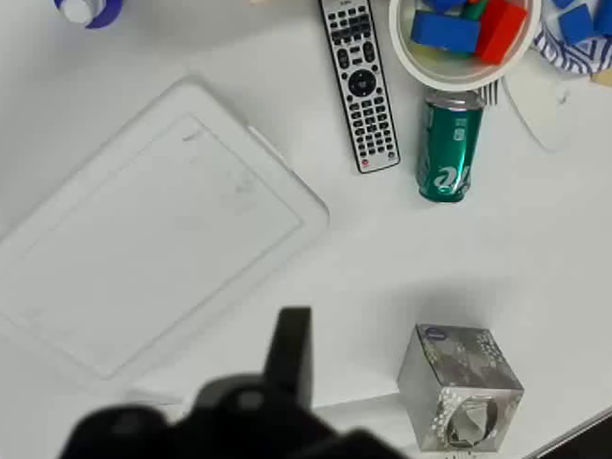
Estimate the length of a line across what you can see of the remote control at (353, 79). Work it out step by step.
Physical size ≈ 5.0 cm
Endpoints: (337, 83), (383, 73)
Size in pixels = sqrt((383 - 337)^2 + (83 - 73)^2) = 47 px
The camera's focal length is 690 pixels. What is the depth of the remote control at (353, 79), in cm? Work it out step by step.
Distance = focal length * physical size / size in pixels = 690 * 5.0 / 47 = 73.4 cm
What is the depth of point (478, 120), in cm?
74.7
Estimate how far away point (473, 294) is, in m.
0.936
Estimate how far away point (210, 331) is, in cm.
88.6
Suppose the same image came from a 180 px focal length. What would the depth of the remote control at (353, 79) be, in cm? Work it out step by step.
Distance = focal length * physical size / size in pixels = 180 * 5.0 / 47 = 19.1 cm
